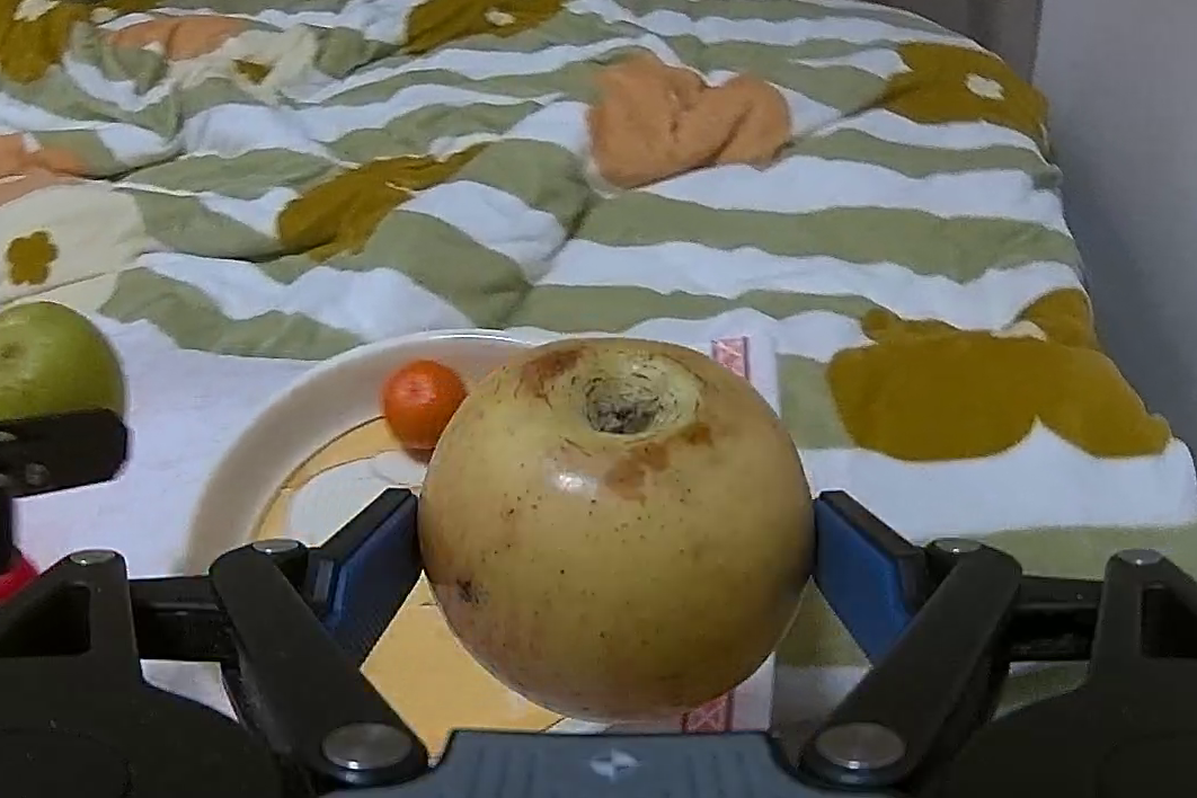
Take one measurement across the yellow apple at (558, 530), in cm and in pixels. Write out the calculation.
Actual span: about 6.0 cm
Edges: (419, 530), (813, 530)
Span in the image = 813 - 419 = 394 px
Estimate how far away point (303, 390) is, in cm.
34.2
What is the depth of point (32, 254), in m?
0.749
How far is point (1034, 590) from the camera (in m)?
0.085
